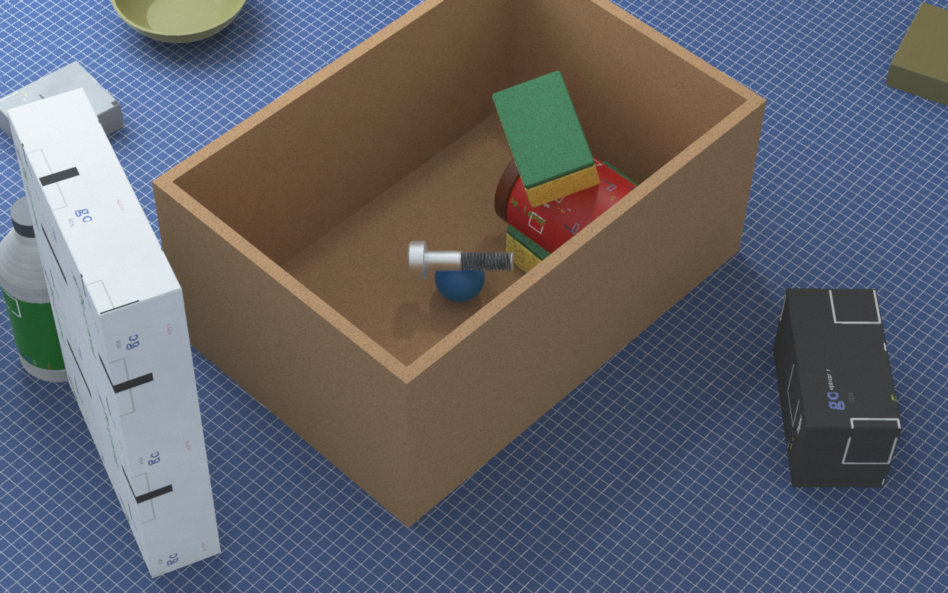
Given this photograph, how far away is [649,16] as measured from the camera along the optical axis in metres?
1.773

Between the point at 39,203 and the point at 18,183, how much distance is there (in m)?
0.375

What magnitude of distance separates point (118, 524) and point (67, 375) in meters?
0.141

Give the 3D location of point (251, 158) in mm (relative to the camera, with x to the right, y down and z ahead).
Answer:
(-166, -103, 1453)

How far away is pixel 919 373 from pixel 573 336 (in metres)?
0.283

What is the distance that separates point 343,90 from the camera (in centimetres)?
149.3

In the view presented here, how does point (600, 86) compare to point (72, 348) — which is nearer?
point (72, 348)

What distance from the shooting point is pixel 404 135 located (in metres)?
1.595

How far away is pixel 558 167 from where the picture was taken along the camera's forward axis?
1475mm

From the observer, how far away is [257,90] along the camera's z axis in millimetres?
1702

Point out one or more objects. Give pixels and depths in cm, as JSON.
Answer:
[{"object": "ball", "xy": [459, 284], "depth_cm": 151.7}]

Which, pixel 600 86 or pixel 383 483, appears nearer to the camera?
pixel 383 483

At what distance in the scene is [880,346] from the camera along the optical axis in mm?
1431

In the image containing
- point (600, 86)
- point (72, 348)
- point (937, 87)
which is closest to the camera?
point (72, 348)

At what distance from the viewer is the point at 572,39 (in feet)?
5.169

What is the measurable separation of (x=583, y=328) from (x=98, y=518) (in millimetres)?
381

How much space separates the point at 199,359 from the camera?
1.507m

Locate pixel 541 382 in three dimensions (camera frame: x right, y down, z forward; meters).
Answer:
(0.050, 0.063, 1.442)
